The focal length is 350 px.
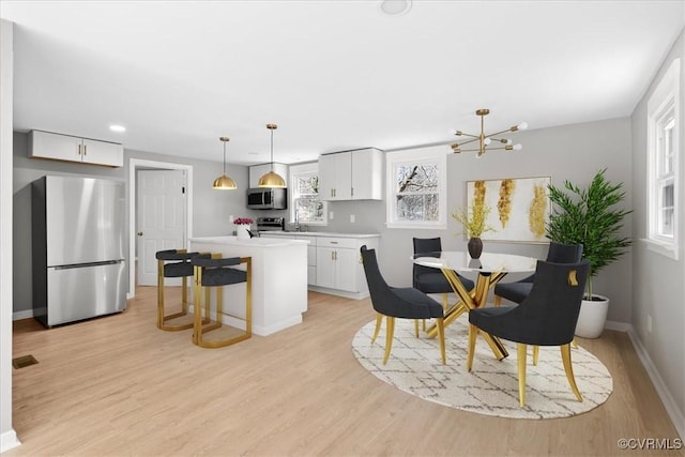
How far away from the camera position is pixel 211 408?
2.19 metres

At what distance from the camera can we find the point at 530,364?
284 centimetres

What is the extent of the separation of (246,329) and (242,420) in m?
1.52

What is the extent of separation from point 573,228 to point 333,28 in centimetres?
301

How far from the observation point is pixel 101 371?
2701 millimetres

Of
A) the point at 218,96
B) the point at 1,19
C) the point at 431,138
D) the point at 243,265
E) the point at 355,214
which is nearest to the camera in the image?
the point at 1,19

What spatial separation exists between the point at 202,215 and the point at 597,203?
5604 mm

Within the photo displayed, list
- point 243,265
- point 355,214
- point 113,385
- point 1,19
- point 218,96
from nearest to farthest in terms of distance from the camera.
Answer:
point 1,19
point 113,385
point 218,96
point 243,265
point 355,214

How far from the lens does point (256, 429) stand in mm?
1973

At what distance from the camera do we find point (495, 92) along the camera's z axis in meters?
2.95

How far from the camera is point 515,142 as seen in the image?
420 cm

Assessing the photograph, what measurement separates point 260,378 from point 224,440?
2.37 feet

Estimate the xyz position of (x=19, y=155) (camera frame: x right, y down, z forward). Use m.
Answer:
(-3.86, -0.87, 4.18)

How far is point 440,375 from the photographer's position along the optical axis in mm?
2637

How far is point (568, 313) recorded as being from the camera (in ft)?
7.02

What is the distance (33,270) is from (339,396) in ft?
14.0

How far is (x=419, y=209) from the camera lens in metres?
5.12

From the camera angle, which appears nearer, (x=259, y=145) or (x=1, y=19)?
(x=1, y=19)

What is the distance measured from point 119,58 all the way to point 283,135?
2.22 meters

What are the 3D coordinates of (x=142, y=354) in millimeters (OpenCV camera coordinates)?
(-1733, 1096, 3037)

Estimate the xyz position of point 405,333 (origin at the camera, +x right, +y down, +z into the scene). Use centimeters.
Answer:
(64, 107, 357)

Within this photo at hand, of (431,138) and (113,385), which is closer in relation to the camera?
(113,385)

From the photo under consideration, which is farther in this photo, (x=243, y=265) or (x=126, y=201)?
(x=126, y=201)
